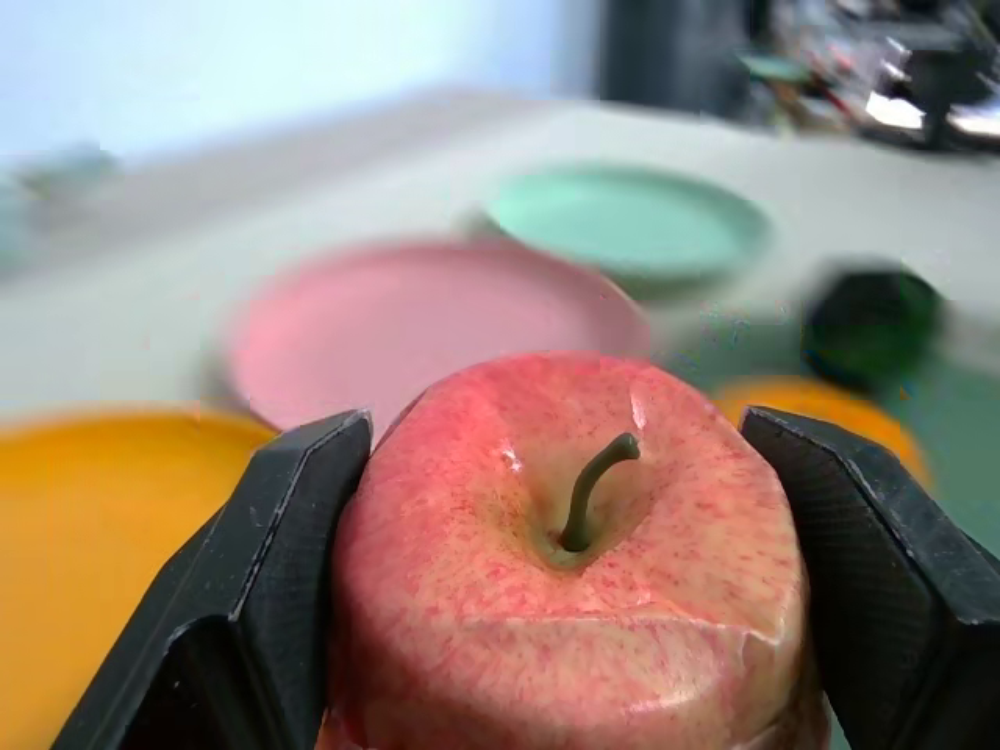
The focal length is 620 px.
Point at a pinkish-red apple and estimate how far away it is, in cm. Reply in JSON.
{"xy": [488, 636], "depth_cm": 5.9}
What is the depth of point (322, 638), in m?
0.07
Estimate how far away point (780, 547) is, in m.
0.07
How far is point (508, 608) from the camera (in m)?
0.06
